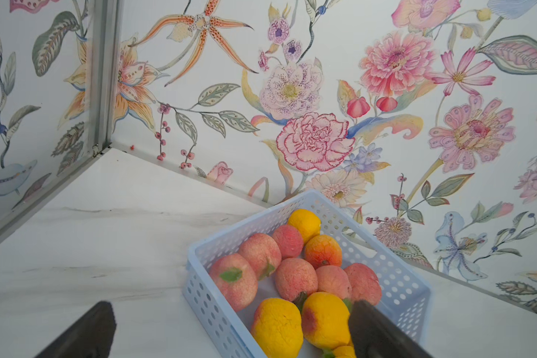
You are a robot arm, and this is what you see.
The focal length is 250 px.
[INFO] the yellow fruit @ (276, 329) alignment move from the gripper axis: right 0.050 meters and down 0.184 meters
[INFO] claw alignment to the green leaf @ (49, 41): left 0.265 meters and up 0.090 meters
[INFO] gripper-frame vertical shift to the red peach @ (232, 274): down 0.153 meters
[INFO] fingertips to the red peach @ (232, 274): 0.222 meters
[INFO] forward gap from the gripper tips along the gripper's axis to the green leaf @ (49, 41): 0.337 meters
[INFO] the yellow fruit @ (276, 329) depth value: 0.281 meters
